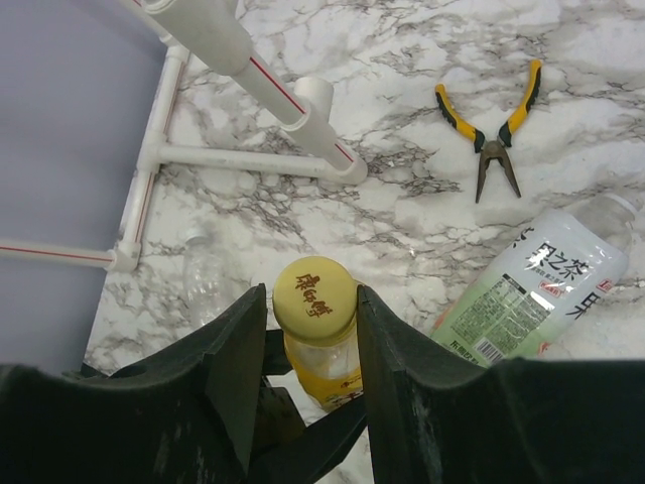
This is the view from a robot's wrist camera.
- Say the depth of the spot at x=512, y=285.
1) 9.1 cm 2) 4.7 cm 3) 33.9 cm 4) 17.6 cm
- 3)
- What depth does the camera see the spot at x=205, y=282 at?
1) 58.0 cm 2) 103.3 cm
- 1)
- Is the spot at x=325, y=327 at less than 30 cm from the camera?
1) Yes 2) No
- 1)
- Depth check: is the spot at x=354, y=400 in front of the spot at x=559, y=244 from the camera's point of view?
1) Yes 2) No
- 1)
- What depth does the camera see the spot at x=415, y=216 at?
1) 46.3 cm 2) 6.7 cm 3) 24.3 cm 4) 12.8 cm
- 1)
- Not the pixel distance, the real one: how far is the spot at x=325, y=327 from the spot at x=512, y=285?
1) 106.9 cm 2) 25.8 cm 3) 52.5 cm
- 2)
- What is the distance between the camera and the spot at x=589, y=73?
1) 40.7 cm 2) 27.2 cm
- 1)
